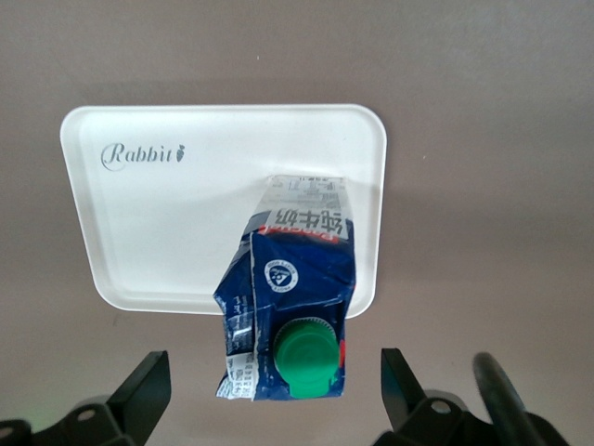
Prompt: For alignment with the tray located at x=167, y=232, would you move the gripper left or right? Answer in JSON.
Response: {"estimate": "left"}

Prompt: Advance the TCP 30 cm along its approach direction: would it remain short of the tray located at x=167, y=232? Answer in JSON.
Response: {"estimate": false}

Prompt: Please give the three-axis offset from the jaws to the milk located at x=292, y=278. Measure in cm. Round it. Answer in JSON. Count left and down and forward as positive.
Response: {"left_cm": -1, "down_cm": -3, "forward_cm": 1}

